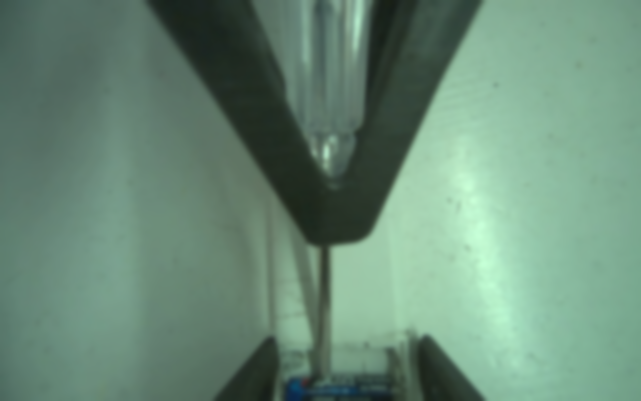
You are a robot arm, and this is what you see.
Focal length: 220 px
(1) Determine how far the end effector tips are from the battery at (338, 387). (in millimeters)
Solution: 13 millimetres
